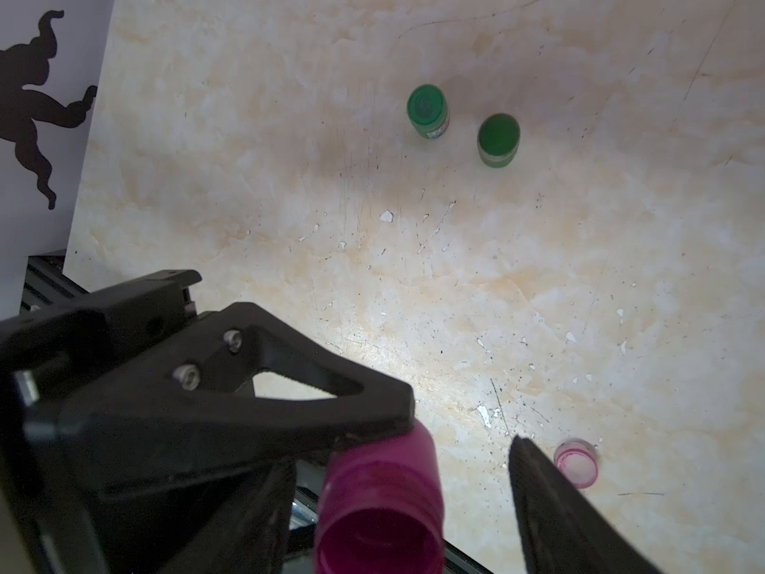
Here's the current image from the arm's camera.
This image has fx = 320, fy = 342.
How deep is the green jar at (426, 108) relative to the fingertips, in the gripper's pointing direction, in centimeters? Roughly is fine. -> 24 centimeters.
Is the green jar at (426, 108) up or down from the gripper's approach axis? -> Up.
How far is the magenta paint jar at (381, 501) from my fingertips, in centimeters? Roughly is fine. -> 2 centimeters.
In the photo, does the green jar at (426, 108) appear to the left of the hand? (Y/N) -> N.
